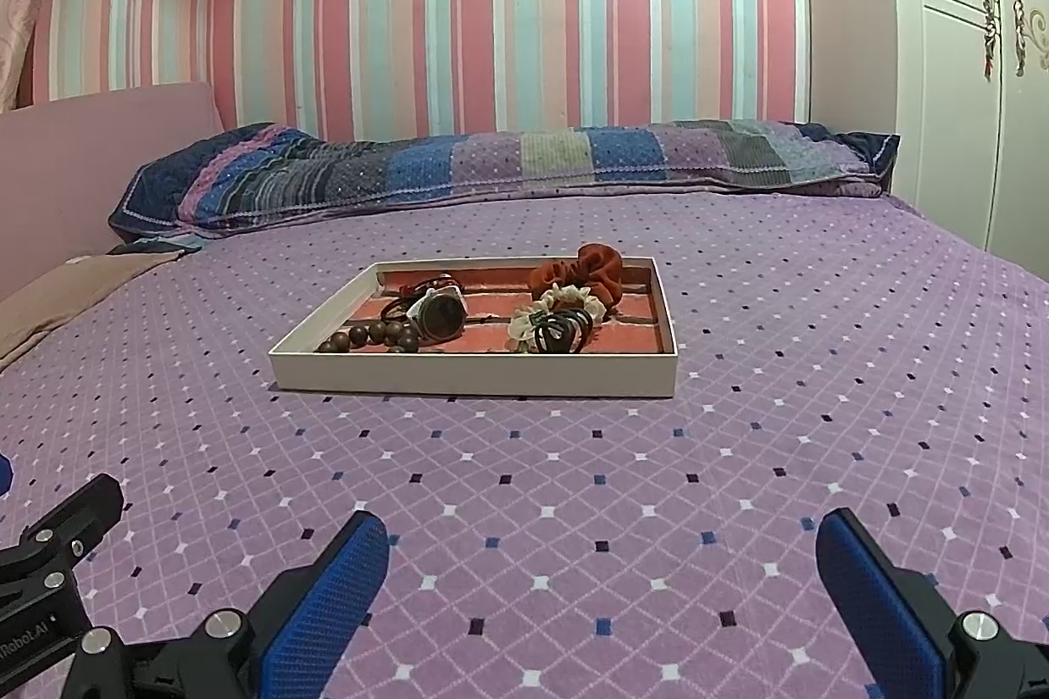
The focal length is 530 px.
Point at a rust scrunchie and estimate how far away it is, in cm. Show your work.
Location: (599, 267)
Edge pixels: (537, 267), (621, 279)
Apparent size = √((621 − 537)² + (279 − 267)²) = 85 px
Physical size ≈ 8.1 cm
Depth = focal length × physical size / apparent size = 530 × 8.1 / 85 = 50.5 cm
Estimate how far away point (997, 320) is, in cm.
48.0
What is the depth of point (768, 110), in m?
1.641
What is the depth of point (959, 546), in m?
0.211
